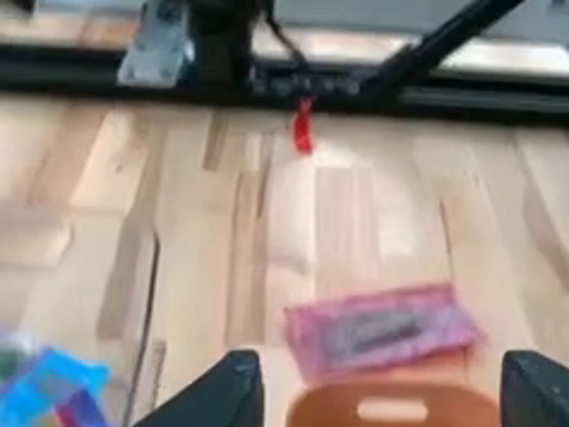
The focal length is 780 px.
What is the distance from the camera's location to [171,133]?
0.64 m

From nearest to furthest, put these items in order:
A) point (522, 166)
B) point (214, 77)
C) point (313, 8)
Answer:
1. point (522, 166)
2. point (214, 77)
3. point (313, 8)

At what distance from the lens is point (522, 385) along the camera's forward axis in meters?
0.10

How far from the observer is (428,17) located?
987 millimetres

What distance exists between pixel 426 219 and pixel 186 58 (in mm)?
265

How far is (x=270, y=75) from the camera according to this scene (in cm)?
69.3

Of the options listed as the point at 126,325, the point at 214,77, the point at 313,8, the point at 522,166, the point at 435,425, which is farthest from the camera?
the point at 313,8

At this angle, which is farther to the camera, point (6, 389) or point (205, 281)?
point (205, 281)

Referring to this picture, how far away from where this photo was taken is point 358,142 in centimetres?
64.7

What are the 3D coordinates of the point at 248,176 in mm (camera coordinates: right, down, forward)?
(-27, -28, 598)

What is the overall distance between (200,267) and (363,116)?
244 millimetres

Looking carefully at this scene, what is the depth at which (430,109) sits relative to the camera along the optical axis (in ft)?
2.22

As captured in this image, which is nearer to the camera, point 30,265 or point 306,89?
point 30,265

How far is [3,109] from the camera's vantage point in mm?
659

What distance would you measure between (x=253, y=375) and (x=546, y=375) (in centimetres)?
3.6

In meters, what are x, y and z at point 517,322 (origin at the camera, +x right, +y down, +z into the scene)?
(0.146, 0.068, 0.479)

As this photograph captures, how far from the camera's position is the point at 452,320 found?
470 millimetres

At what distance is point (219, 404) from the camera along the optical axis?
86mm

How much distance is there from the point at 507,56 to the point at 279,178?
31.4 centimetres

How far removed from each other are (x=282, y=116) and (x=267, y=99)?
0.02 metres

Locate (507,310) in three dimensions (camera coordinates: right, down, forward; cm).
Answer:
(14.3, 6.2, 48.9)

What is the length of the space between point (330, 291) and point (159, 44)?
1.073 ft
